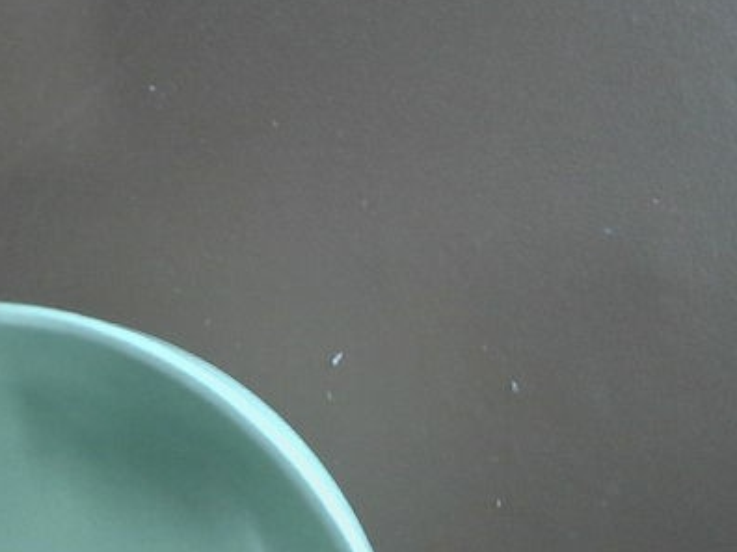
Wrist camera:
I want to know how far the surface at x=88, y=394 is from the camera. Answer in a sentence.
The estimated depth of the surface at x=88, y=394 from the camera is 0.177m.
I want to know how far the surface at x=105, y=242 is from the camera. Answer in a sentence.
The estimated depth of the surface at x=105, y=242 from the camera is 0.185m.
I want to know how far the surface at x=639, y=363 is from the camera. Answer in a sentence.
The estimated depth of the surface at x=639, y=363 from the camera is 0.181m.
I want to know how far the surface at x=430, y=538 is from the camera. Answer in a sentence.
The estimated depth of the surface at x=430, y=538 from the camera is 0.184m.
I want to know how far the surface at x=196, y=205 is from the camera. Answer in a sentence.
The estimated depth of the surface at x=196, y=205 from the camera is 0.183m.
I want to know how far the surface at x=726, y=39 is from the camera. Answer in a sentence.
The estimated depth of the surface at x=726, y=39 from the camera is 0.177m.
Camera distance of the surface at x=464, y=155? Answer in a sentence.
The camera sees the surface at x=464, y=155 at a depth of 0.180m.
